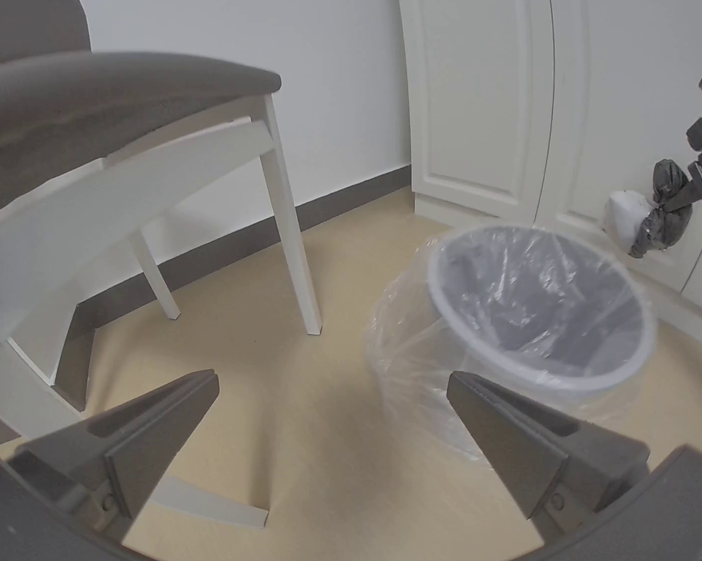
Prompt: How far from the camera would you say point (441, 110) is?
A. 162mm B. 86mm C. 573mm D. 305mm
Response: C. 573mm

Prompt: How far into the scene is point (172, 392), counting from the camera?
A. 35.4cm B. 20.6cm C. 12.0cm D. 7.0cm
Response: D. 7.0cm

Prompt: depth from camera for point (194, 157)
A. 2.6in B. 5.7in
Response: B. 5.7in

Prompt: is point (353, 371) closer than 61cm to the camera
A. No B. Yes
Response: B. Yes

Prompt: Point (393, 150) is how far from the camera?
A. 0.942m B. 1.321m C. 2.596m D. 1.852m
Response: A. 0.942m

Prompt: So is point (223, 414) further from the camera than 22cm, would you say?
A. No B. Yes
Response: B. Yes

